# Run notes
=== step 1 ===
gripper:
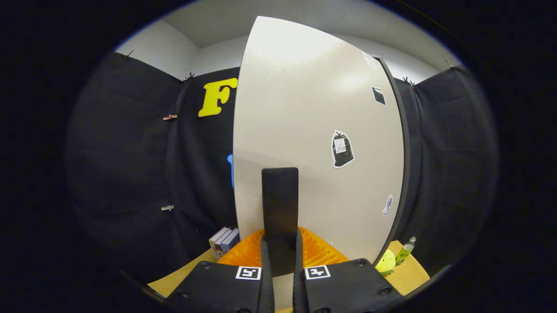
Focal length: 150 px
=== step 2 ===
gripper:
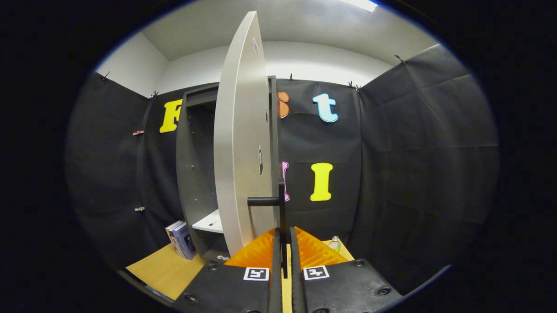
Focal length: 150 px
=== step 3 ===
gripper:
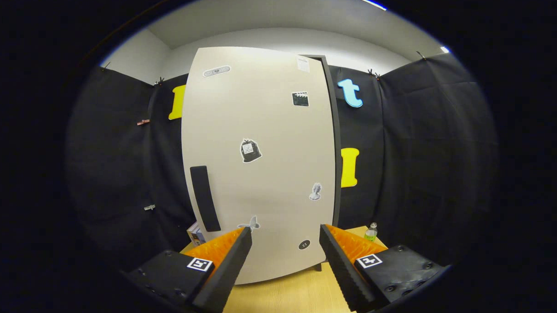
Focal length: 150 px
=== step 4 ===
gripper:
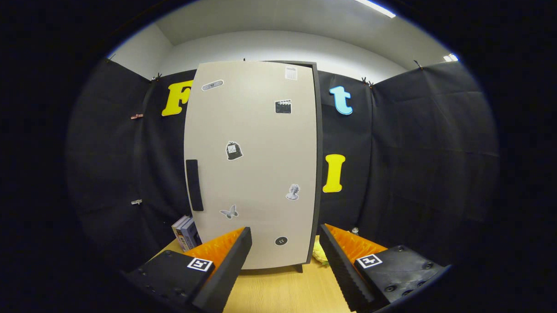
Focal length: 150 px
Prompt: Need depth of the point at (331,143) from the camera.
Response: ~89.1 cm

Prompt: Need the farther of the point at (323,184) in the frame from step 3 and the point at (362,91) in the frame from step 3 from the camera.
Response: the point at (362,91) in the frame from step 3

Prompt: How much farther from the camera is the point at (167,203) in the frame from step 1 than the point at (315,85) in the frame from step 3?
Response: 36.8 cm

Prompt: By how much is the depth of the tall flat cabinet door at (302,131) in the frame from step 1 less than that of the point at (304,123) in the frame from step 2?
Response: 72.4 cm

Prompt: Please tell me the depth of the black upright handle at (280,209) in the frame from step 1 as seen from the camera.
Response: ~12.8 cm

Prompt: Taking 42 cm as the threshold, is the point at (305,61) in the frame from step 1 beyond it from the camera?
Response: nope

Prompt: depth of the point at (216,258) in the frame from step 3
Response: ~7.5 cm

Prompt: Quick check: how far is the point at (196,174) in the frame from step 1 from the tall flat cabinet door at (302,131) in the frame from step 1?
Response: ~78.8 cm

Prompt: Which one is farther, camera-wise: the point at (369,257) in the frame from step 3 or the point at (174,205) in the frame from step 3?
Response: the point at (174,205) in the frame from step 3

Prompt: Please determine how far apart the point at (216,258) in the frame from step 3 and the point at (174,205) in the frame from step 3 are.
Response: ~98.6 cm

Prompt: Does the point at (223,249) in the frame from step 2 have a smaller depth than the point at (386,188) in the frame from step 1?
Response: nope

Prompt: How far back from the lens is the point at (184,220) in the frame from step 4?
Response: ~50.4 cm

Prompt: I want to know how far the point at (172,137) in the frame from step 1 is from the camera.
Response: ~77.4 cm

